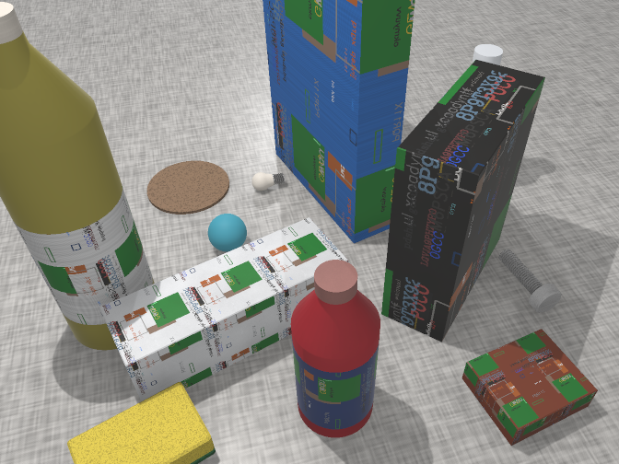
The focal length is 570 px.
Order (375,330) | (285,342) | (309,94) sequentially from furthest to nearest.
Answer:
1. (309,94)
2. (285,342)
3. (375,330)

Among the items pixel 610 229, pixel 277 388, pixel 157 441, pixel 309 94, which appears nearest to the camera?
pixel 157 441

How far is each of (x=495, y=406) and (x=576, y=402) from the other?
68 millimetres

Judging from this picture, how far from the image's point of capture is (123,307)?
50.2cm

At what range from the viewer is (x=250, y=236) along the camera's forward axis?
663 mm

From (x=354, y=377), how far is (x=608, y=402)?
248mm

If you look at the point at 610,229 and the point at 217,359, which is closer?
the point at 217,359

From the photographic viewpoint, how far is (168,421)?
0.469 meters

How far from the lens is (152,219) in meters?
0.688

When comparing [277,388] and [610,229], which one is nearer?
[277,388]

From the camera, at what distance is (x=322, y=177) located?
659 millimetres

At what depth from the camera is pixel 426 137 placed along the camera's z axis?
0.440 metres

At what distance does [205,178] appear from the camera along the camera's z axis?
2.417ft

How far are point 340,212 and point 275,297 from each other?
0.174 meters

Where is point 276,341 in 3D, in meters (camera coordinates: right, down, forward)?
(-0.032, 0.106, 0.554)

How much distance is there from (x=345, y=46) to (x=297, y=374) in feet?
0.939

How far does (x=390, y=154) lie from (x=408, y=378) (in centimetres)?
22.5

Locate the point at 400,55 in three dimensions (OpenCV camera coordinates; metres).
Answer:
(0.082, -0.159, 0.510)

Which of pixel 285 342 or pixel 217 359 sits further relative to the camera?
pixel 285 342

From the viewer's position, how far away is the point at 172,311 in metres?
0.498

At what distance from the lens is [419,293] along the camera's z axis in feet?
1.709

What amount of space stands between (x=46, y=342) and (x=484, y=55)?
532 mm

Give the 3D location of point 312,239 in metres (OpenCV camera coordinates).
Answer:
(0.003, 0.008, 0.556)
